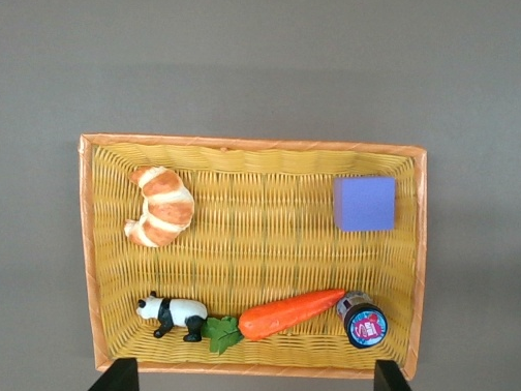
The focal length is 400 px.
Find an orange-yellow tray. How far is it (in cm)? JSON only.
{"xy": [418, 259], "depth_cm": 47.0}
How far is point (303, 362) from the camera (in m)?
0.504
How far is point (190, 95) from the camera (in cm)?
50.3
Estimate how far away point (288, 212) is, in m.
0.522
